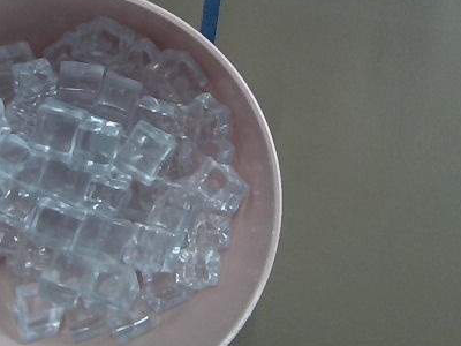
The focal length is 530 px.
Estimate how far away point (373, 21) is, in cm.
33.8
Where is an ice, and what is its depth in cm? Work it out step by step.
Pixel: (38, 317)
Opposite edges: (31, 282), (45, 337)
Size in the image = √((45 - 31)² + (337 - 282)²) = 57 px
True size ≈ 3.1 cm
Depth = focal length × true size / size in the image = 530 × 3.1 / 57 = 28.8 cm
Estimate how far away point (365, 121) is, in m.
0.342
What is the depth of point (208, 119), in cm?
29.3
